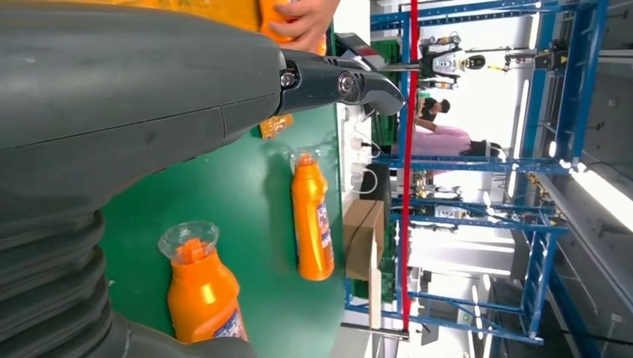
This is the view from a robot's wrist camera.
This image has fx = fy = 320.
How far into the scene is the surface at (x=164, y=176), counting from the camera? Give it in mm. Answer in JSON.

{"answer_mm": 350}

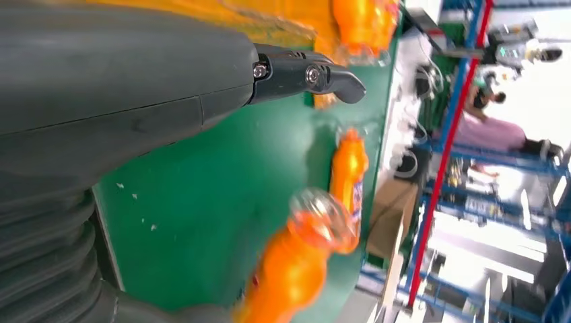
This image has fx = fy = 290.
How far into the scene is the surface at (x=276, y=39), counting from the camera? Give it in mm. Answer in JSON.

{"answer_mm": 365}

